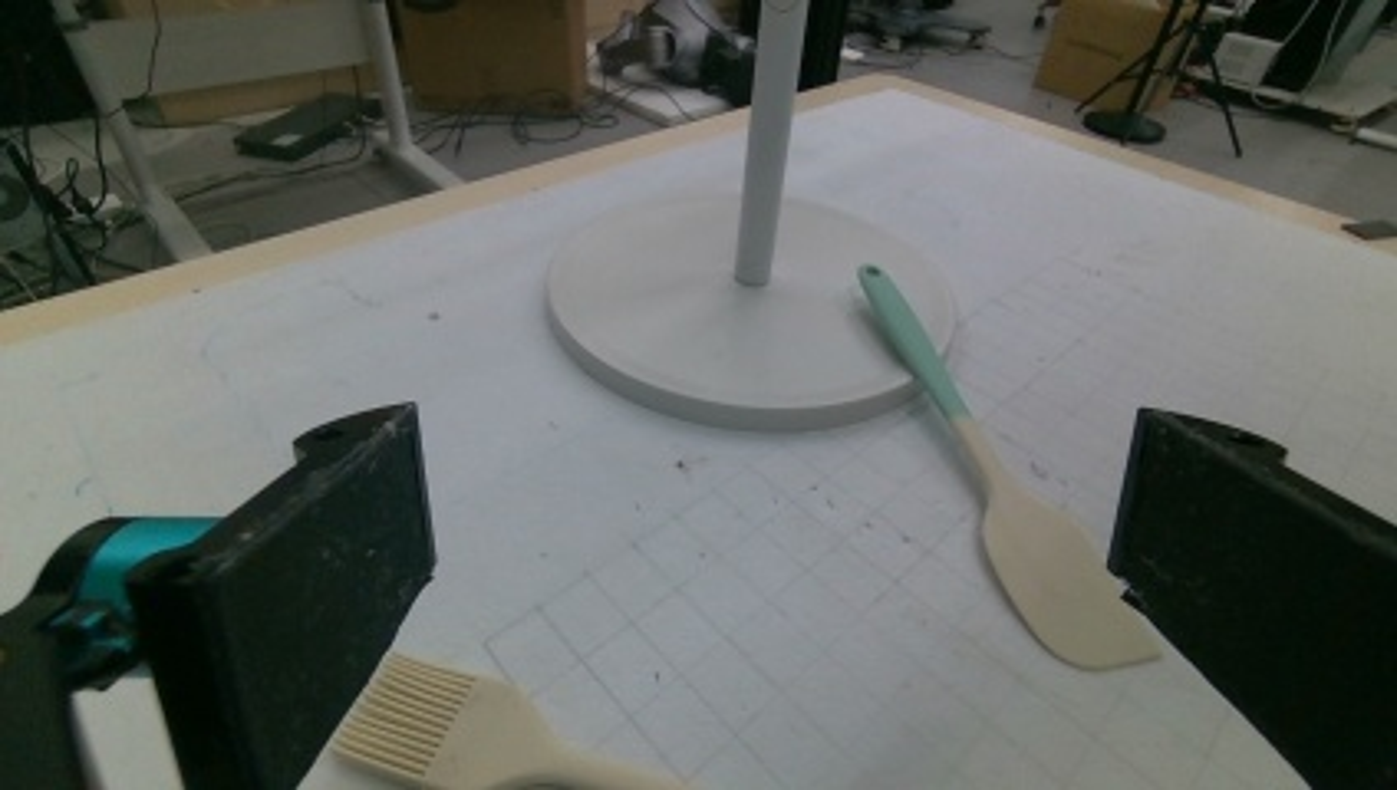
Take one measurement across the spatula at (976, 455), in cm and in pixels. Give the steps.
True span: about 19.6 cm
Opposite edges: (861, 276), (1113, 666)
Apparent span = sqrt((1113 - 861)^2 + (666 - 276)^2) = 464 px
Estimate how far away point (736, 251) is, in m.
0.360
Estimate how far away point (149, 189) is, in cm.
151.6
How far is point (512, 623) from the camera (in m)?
0.224
